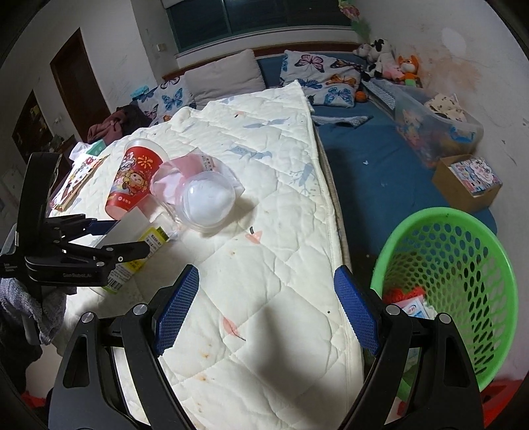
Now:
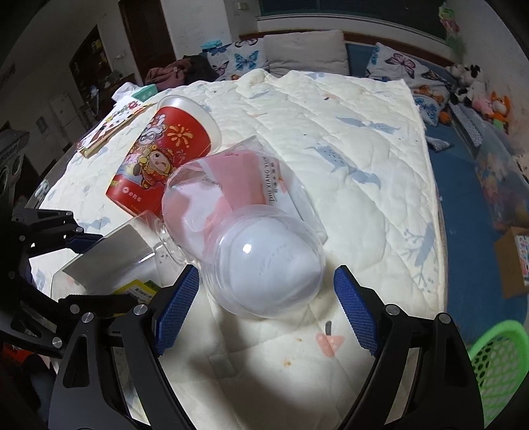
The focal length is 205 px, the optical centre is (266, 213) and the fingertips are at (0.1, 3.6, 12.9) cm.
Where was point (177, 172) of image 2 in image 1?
[154, 175]
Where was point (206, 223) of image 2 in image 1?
[175, 191]
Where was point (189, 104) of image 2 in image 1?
[145, 142]
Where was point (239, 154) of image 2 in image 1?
[187, 156]
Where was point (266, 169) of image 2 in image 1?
[204, 161]
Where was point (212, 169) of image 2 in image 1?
[175, 164]
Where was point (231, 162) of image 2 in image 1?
[184, 160]
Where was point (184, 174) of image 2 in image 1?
[160, 172]
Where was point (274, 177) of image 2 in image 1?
[210, 165]
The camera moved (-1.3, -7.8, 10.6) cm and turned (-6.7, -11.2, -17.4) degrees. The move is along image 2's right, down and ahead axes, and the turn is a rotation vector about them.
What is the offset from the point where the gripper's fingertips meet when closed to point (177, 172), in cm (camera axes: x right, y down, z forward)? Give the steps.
In image 1: (154, 175)
Lens distortion: too large to triangulate
Depth ~ 13.9 cm
Right of the camera ~ -6.6 cm
Down from the camera ~ -3.1 cm
From the fingertips = (right, down, depth) - fingertips = (-6.6, -3.1, 13.9) - (0.1, 3.6, 12.9) = (-6.7, -6.7, 1.0) cm
Between the fingers? no
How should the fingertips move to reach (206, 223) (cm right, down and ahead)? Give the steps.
In image 1: (175, 191)
Lens distortion: too large to triangulate
Depth ~ 11.9 cm
Right of the camera = (x - centre x) * depth / focal length = (206 - 266) * 11.9 / 205 = -3.5 cm
Down from the camera = (y - centre y) * depth / focal length = (223 - 213) * 11.9 / 205 = 0.6 cm
From the fingertips = (right, down, depth) - fingertips = (-3.5, 0.6, 11.9) - (0.1, 3.6, 12.9) = (-3.6, -3.0, -1.0) cm
Between the fingers? no
